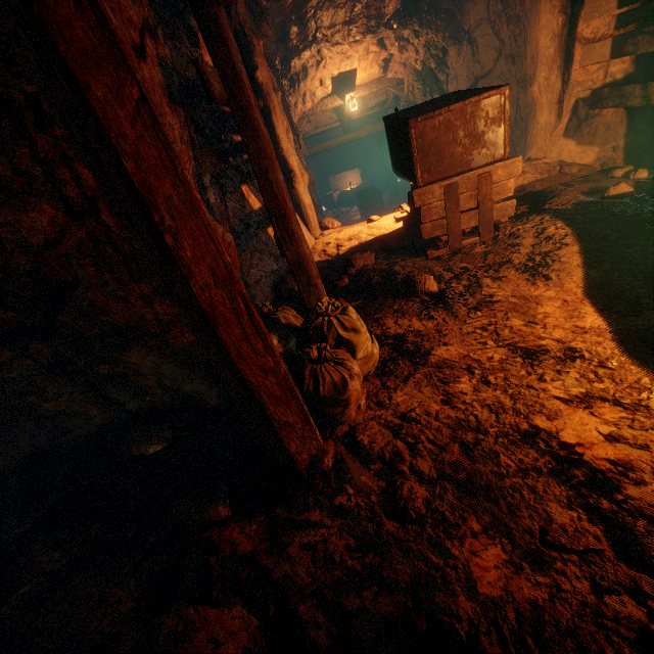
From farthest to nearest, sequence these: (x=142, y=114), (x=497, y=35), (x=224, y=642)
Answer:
(x=497, y=35) > (x=224, y=642) > (x=142, y=114)

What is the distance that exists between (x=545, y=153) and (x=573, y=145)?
46cm

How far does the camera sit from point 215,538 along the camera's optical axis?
192 centimetres

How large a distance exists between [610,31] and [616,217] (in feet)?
8.65

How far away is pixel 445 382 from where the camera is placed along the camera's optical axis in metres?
2.43

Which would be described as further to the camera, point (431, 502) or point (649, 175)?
point (649, 175)

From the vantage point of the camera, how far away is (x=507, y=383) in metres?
2.27

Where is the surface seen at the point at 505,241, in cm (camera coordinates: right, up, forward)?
(205, 98, 375)

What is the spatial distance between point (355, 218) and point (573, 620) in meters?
18.0

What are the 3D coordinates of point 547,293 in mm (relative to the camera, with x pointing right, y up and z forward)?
(1958, 295, 2908)

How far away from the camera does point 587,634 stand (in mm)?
1188

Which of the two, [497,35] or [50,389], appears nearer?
[50,389]

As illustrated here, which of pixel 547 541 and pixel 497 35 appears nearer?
pixel 547 541

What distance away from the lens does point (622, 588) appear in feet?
4.09

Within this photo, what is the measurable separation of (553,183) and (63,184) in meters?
5.87

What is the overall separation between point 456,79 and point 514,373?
9.38 meters

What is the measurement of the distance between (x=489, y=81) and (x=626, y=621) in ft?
31.6

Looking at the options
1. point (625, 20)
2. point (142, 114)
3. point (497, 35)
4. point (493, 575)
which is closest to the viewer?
point (142, 114)

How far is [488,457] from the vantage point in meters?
1.84

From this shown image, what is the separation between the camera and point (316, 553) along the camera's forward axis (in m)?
1.72

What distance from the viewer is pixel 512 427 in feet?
6.34

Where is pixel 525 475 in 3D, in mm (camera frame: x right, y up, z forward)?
(1035, -774, 1702)

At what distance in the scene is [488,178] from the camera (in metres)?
3.56
